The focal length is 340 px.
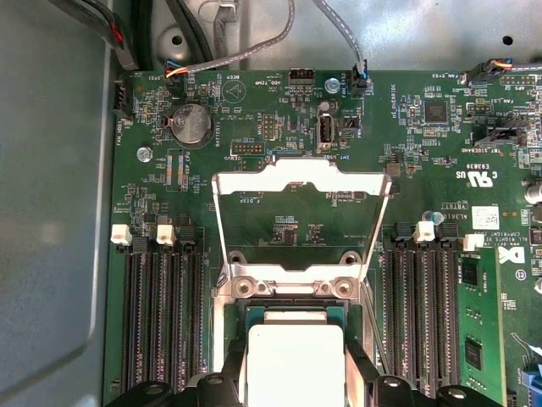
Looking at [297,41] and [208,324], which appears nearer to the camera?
[208,324]

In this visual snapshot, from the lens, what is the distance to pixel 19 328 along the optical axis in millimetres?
111

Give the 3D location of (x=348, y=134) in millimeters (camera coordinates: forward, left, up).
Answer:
(166, -38, 36)

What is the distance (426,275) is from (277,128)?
0.100 m

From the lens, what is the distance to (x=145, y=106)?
0.558 ft

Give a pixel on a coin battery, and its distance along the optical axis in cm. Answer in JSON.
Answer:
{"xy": [191, 123], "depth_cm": 16.3}

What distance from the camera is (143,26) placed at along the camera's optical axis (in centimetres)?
18.6

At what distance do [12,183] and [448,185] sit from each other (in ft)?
0.592

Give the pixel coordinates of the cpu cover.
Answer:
[300,178]

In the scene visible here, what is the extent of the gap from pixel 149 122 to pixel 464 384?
7.59 inches

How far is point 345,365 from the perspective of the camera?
14.4 centimetres

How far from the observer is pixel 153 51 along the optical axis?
0.188 meters

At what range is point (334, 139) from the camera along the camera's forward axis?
166 mm

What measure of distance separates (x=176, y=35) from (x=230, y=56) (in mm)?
58

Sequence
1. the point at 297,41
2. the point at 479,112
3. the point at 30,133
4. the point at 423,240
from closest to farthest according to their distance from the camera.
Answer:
the point at 30,133
the point at 423,240
the point at 479,112
the point at 297,41

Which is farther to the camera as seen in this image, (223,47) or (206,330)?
(223,47)

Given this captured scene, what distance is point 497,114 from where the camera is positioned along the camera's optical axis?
0.166 meters

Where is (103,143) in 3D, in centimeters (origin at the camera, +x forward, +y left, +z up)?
(16.2, 8.2, 3.1)

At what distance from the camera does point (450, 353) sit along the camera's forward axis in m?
0.153
